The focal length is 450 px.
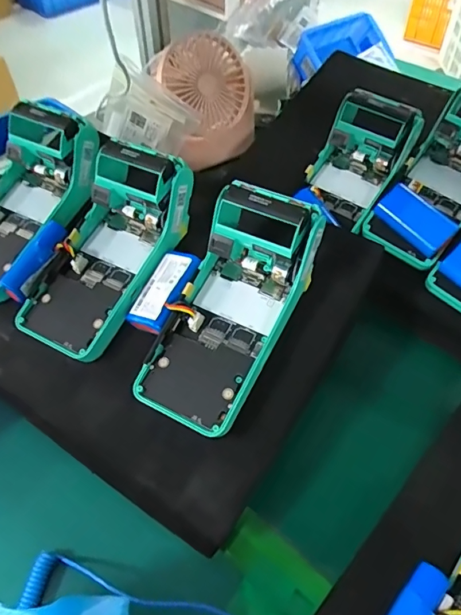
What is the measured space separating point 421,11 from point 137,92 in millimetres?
2448

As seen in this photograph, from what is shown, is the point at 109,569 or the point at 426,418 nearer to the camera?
the point at 109,569

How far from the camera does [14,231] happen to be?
0.388m

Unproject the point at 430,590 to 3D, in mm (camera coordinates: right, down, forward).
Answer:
(116, 164, 263)

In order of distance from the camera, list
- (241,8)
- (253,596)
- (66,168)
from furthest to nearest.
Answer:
(241,8), (66,168), (253,596)

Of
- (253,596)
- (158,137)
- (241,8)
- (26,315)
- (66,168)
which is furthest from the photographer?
(241,8)

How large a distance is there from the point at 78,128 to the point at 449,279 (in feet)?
1.101

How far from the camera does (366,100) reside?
42.1cm

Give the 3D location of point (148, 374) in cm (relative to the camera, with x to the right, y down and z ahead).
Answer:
(-5.8, 4.7, 32.0)

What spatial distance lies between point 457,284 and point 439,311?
0.114 ft

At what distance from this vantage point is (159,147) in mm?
498

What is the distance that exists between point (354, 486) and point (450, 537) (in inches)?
2.67

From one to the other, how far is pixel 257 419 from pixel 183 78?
1.349 feet

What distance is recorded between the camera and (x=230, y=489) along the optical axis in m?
0.308

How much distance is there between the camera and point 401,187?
0.409 meters

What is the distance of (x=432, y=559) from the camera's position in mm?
296

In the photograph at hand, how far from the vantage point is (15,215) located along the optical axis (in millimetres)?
399

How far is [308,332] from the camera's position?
0.330 metres

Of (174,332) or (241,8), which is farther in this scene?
(241,8)

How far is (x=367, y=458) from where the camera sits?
1.126ft

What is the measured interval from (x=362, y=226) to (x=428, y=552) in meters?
0.266

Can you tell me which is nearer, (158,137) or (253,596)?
(253,596)

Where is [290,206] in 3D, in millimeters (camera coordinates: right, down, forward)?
(41, -68, 305)
